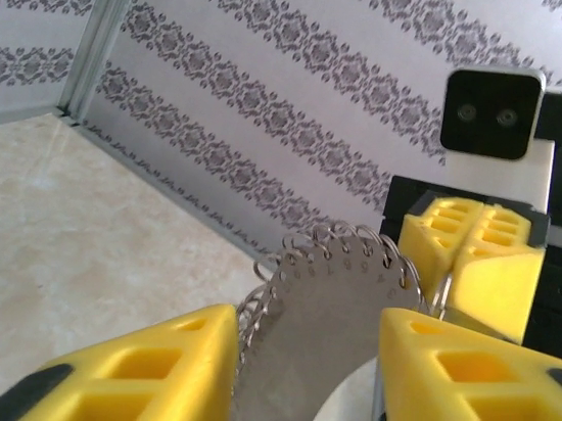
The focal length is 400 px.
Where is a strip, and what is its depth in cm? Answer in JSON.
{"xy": [256, 7], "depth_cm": 65.7}
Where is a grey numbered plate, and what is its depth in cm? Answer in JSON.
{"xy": [318, 333], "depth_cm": 15.9}
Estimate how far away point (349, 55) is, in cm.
64.6
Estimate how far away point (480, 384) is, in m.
0.060
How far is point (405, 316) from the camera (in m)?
0.084
